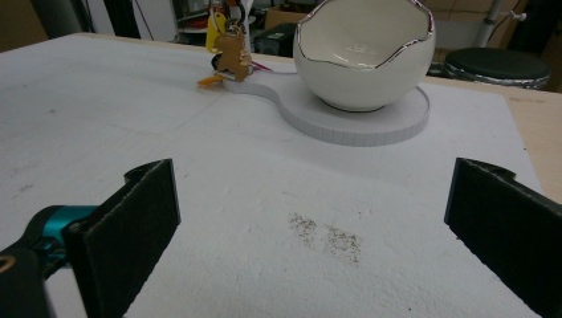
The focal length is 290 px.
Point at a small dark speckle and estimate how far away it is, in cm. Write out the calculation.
Pixel: (324, 232)
Opposite edges: (290, 223), (359, 252)
Size in pixels = √((359 - 290)² + (252 - 223)²) = 75 px
Physical size ≈ 4.9 cm
Depth = focal length · physical size / size in pixels = 290 · 4.9 / 75 = 18.9 cm
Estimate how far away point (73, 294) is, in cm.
16.6
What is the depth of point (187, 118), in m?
0.318
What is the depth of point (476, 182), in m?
0.083
